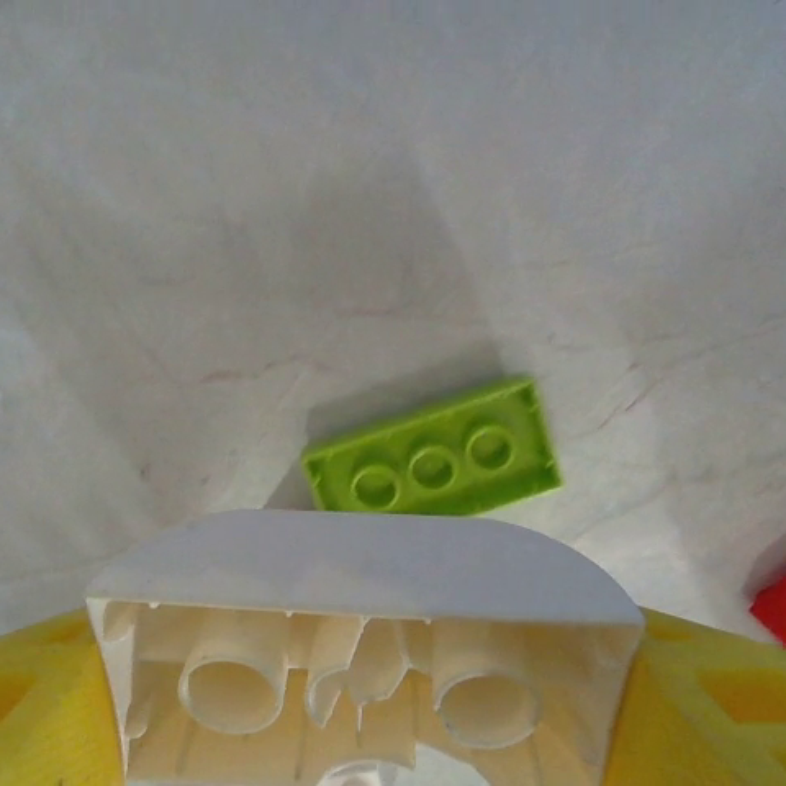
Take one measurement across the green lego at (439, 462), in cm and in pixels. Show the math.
Actual span ≈ 6.4 cm
Edge pixels: (314, 503), (545, 429)
Apparent span = √((545 − 314)² + (503 − 429)²) = 243 px
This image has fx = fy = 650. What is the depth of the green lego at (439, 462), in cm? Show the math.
Depth = focal length × actual span ÷ apparent span = 650 × 6.4 ÷ 243 = 17.1 cm
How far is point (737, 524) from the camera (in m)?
0.189
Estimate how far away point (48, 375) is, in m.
0.174
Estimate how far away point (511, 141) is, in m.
0.163
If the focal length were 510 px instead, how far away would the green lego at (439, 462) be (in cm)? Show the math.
Depth = focal length × actual span ÷ apparent span = 510 × 6.4 ÷ 243 = 13.4 cm
